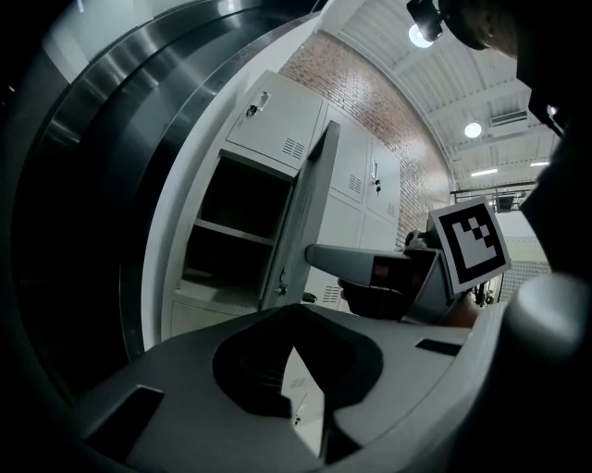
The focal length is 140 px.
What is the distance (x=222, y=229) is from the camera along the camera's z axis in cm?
38.0

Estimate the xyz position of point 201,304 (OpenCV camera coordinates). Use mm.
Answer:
(-254, 188, 314)

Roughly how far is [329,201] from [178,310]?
1.891 feet

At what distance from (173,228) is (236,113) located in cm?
39.7

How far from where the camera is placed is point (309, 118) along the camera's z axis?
446 millimetres

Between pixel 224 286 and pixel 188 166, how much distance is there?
1.299ft

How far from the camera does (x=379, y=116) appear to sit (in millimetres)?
1362

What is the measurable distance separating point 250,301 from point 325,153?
0.435 m

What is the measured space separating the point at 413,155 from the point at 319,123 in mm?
2435

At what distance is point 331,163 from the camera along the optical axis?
175 mm

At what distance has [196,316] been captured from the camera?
30.6cm

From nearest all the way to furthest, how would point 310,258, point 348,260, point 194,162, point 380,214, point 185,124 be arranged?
point 348,260, point 310,258, point 185,124, point 194,162, point 380,214

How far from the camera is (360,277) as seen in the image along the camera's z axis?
0.115 meters

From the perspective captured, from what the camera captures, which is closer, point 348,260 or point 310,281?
point 348,260

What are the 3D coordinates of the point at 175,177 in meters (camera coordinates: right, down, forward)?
(-0.271, -0.131, 0.245)

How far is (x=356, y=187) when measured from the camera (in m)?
0.531

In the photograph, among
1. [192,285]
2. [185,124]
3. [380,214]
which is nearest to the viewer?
[185,124]

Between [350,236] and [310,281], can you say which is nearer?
[310,281]

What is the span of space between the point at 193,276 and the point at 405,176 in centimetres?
237.8

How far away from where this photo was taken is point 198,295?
0.322 metres

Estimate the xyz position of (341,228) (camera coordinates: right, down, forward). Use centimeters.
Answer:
(17.1, -2.5, 49.6)

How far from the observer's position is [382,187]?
61.0 cm

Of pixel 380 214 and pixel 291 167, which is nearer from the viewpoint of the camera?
pixel 291 167
